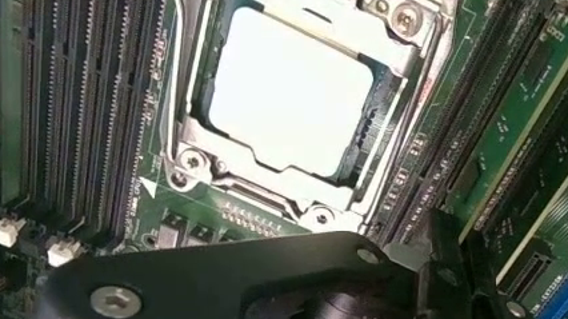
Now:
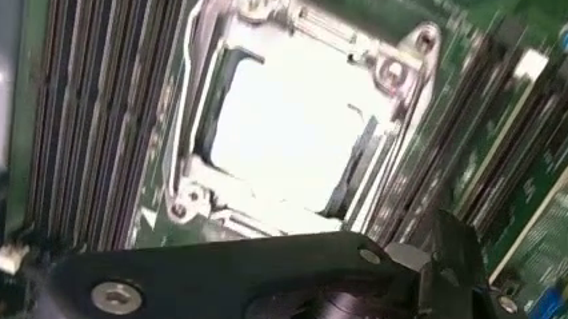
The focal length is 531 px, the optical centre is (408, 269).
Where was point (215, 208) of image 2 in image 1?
[217, 176]
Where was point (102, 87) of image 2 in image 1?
[89, 41]
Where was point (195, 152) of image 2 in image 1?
[193, 115]
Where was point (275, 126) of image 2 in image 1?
[277, 82]
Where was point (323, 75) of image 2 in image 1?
[329, 22]
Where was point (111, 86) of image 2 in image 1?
[99, 40]
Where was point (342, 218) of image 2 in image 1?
[353, 185]
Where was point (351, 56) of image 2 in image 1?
out of view
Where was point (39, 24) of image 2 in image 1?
out of view
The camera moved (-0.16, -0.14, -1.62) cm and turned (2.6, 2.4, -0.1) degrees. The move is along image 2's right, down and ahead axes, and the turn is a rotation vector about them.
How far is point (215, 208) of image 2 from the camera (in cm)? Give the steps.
Match in image 1: (217, 176)
Lens distortion: small
With the camera's turn undone = (217, 176) rotated by (-2.6, -2.4, 0.1) degrees = (193, 199)
Shift in x = 193 − 215 = -22 px
Pixels from centre = 193 − 408 = -215 px
Depth = (focal length × move right − pixels from centre × move ahead) ÷ shift = (531 × (-0.16) − (-215) × (-1.62)) ÷ (-22) = (-84.96 − 348.3) ÷ (-22) = -433.26 ÷ (-22) = 19.7 cm
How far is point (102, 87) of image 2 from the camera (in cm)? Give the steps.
Match in image 1: (89, 41)
Lens distortion: small
With the camera's turn undone = (89, 41) rotated by (-2.6, -2.4, 0.1) degrees = (65, 63)
Shift in x = 65 − 102 = -37 px
Pixels from centre = 65 − 408 = -343 px
Depth = (focal length × move right − pixels from centre × move ahead) ÷ shift = (531 × (-0.16) − (-343) × (-1.62)) ÷ (-37) = (-84.96 − 555.66) ÷ (-37) = -640.62 ÷ (-37) = 17.3 cm
